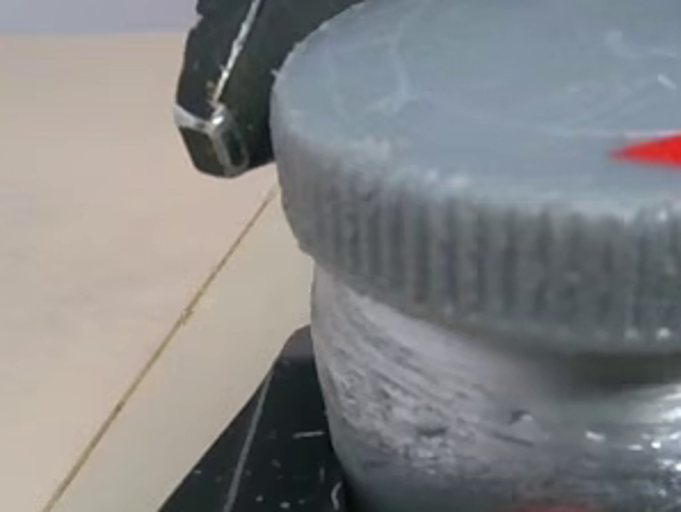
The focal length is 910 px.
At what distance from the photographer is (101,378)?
0.391 metres

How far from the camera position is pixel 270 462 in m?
0.068

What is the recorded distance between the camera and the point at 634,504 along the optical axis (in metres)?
0.054

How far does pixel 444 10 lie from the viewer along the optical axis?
0.217 feet

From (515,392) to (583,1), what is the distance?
0.103 ft

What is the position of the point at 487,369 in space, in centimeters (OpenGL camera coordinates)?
(0.9, -0.7, -5.4)

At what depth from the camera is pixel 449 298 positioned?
5.2cm

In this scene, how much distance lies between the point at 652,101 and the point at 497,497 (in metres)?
0.027

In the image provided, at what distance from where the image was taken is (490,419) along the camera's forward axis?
5.5 cm

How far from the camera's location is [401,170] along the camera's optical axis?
0.052 m

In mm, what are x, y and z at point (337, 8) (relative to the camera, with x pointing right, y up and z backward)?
(0, 19, -72)

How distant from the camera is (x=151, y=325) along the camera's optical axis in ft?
1.363

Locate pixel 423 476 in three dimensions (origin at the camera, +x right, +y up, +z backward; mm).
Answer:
(6, -15, -60)

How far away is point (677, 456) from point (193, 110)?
4.0 centimetres

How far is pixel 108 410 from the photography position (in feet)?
1.222
